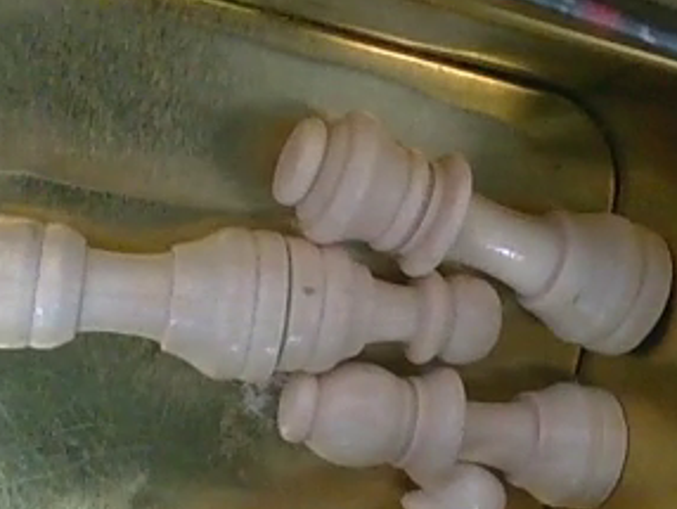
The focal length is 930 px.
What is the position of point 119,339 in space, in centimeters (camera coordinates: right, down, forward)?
(-2.5, 1.0, 11.1)

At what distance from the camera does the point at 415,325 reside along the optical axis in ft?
0.357

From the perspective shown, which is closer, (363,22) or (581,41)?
(581,41)

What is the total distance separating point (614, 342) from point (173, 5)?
0.065 metres

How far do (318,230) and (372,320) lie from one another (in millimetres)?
12

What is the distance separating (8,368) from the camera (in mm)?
109

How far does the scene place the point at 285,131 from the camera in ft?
0.366

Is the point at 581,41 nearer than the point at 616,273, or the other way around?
the point at 581,41

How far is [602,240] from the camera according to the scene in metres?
0.107

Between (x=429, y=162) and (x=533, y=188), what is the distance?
0.021m

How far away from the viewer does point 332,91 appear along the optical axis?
113 mm

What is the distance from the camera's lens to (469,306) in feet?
0.362

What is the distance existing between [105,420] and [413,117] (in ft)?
0.169

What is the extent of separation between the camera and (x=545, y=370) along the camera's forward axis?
0.393 feet

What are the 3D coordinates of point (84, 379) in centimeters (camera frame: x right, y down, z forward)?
(-2.9, 1.4, 11.0)

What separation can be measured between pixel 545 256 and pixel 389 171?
22 mm

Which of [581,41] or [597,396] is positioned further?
[597,396]

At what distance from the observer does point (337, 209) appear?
3.96 inches

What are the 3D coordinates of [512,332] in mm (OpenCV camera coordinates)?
(23, 10, 118)

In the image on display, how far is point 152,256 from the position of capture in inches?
4.00
